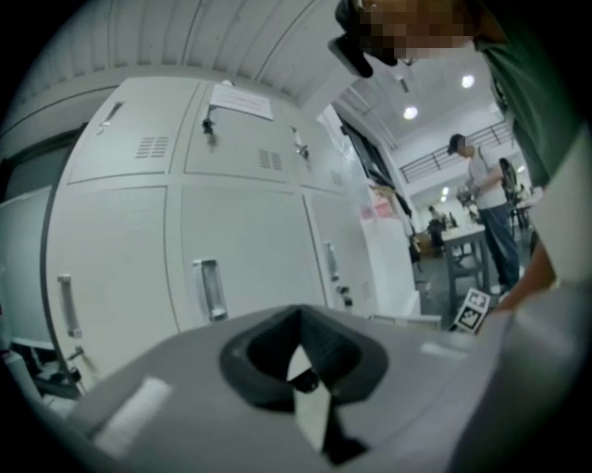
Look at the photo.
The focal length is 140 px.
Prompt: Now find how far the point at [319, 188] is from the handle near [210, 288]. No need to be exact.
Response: Somewhere around 40 centimeters.

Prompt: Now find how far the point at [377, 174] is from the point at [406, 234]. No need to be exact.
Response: Somewhere around 276 centimeters.

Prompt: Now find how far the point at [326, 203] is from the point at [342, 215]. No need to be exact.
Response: Somewhere around 8 centimeters.

